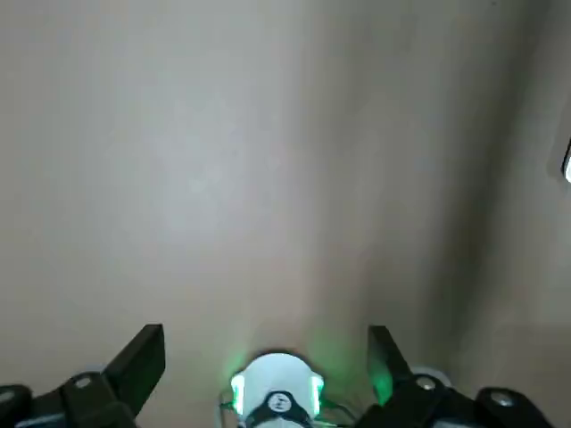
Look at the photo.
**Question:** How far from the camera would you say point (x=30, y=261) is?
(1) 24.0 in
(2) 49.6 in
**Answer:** 1

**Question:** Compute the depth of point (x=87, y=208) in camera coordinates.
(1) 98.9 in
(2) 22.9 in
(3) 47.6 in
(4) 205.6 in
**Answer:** 2

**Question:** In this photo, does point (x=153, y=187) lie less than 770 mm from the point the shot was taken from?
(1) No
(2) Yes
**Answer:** 2

